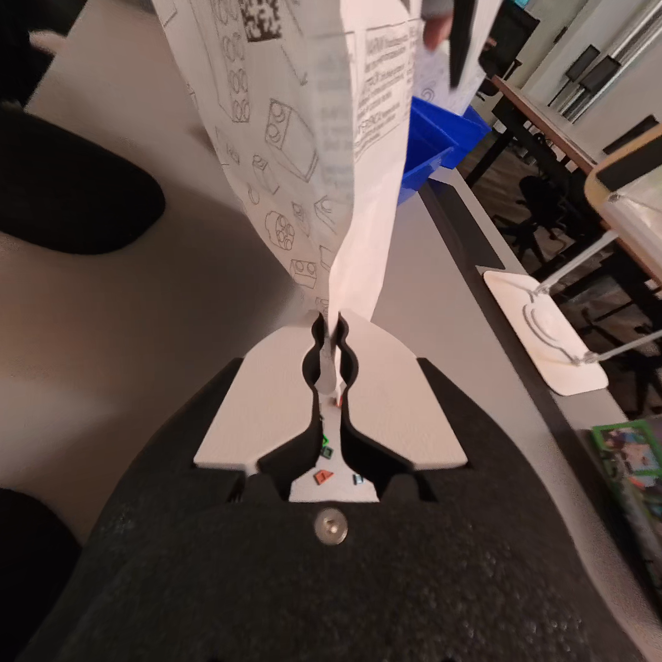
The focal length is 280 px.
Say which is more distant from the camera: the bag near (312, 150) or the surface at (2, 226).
surface at (2, 226)
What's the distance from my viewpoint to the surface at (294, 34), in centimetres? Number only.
7.3
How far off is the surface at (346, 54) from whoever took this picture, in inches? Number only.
2.8
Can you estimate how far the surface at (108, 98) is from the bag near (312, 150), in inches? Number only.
17.4
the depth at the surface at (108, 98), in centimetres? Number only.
34.9
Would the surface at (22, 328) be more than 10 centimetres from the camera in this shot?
Yes
